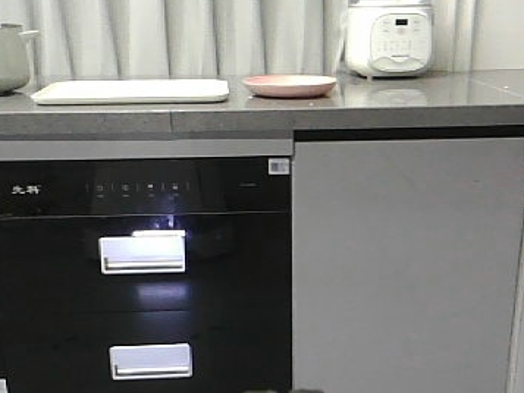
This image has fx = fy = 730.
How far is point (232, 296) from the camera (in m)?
1.474
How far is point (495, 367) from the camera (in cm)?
157.1
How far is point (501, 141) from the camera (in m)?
1.387
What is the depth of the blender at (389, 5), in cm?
172.5
